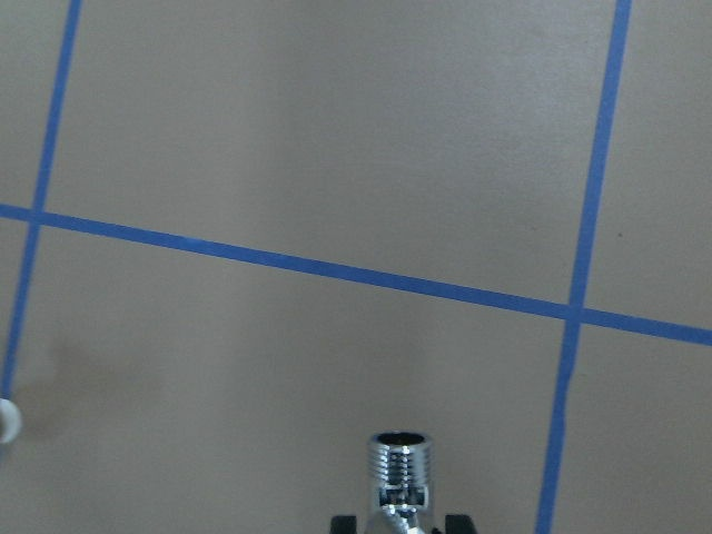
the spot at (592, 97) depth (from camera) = 34.4 cm
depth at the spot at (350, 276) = 35.6 cm
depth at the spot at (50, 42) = 39.7 cm
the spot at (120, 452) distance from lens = 36.8 cm
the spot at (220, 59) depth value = 37.8 cm
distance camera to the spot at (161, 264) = 37.4 cm
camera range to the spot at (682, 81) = 33.7 cm
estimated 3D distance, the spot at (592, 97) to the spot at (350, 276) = 20.2 cm
